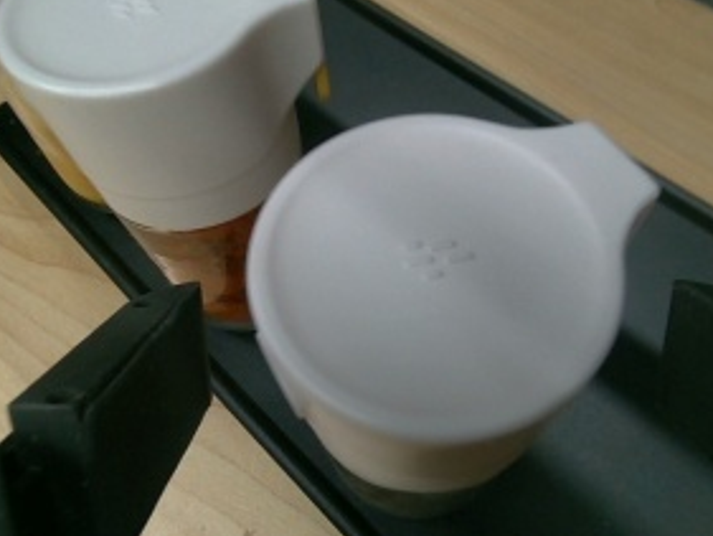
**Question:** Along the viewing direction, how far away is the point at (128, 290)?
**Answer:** 0.232 meters

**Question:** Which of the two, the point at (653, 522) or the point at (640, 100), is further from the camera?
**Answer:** The point at (640, 100)

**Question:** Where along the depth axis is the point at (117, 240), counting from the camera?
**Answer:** 0.250 meters

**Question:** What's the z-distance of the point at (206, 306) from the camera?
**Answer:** 0.199 meters

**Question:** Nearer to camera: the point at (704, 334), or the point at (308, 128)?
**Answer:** The point at (704, 334)

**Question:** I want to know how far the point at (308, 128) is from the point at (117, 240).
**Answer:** 0.103 meters

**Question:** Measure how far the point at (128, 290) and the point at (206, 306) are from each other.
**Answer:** 0.053 meters

